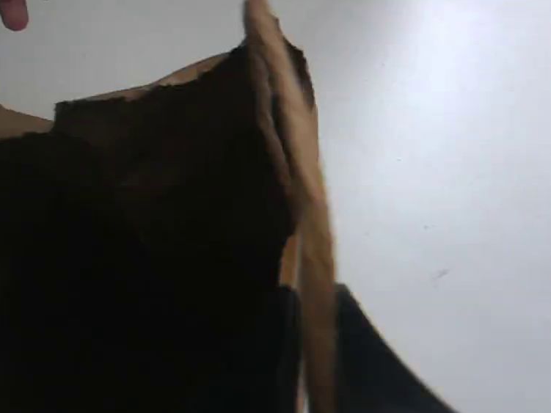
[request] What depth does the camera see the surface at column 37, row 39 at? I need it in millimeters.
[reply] About 609 millimeters from the camera.
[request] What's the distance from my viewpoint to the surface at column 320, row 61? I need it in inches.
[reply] 22.7 inches, roughly.
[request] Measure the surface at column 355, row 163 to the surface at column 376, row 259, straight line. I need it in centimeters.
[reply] Around 8.6 centimeters, point to point.
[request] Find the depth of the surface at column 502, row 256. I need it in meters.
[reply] Close to 0.460 meters.
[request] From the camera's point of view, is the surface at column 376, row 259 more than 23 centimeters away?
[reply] yes
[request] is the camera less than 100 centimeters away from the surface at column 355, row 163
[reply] yes
